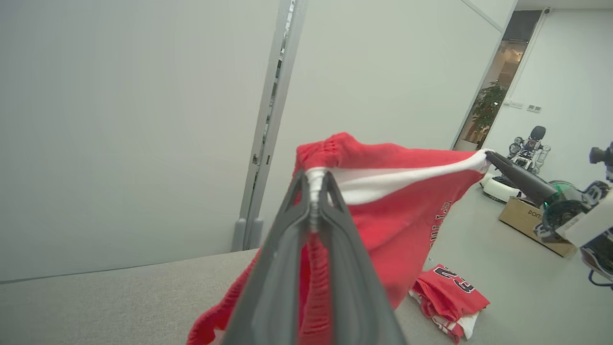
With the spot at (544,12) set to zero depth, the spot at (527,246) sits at -99 cm.
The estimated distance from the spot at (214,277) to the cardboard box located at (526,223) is 285 cm.
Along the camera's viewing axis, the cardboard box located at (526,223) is 214 cm out.
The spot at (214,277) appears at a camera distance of 46 cm.
